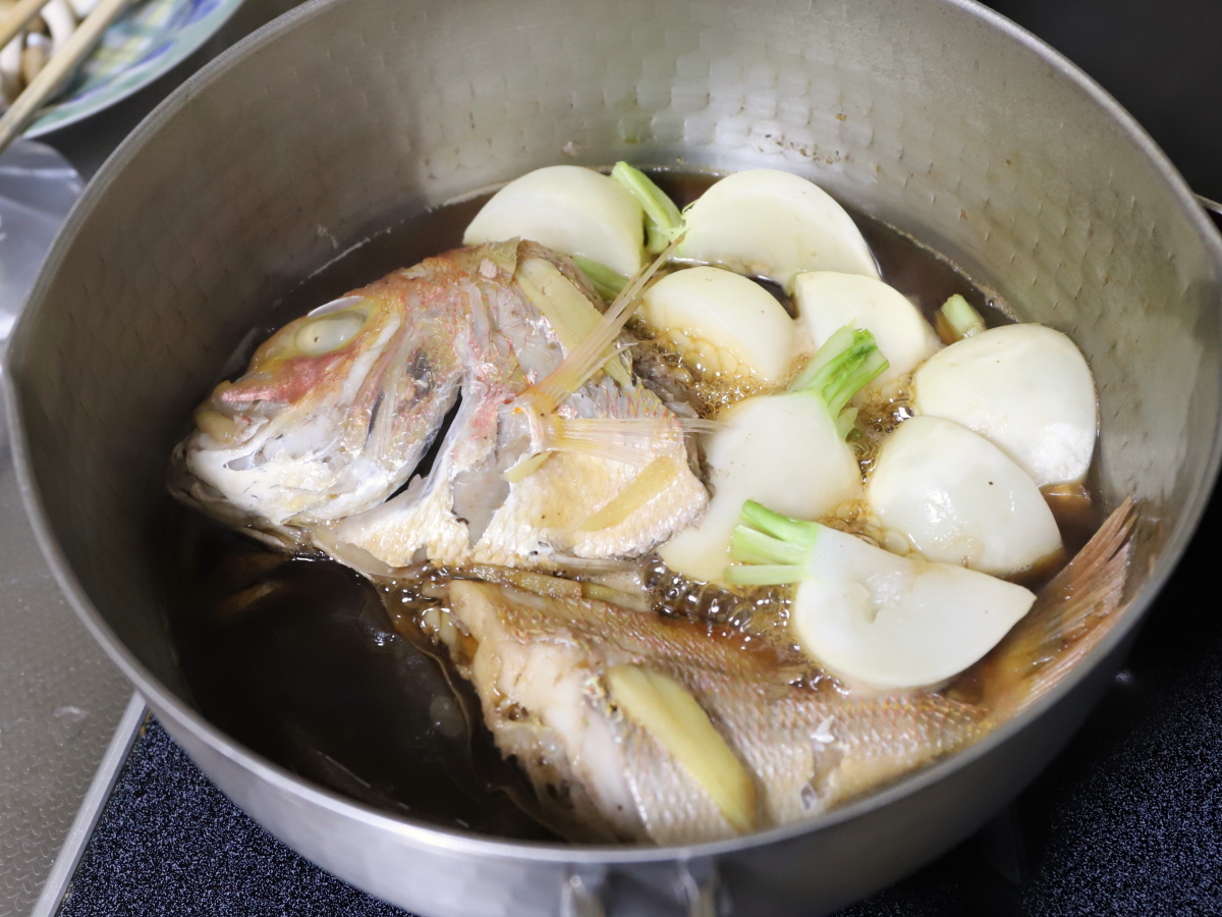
Q: What's the 3D distance the halved turnip at <875, 601> to the fish fin at <1062, 618>, in cm? No need to be exact.
A: 4
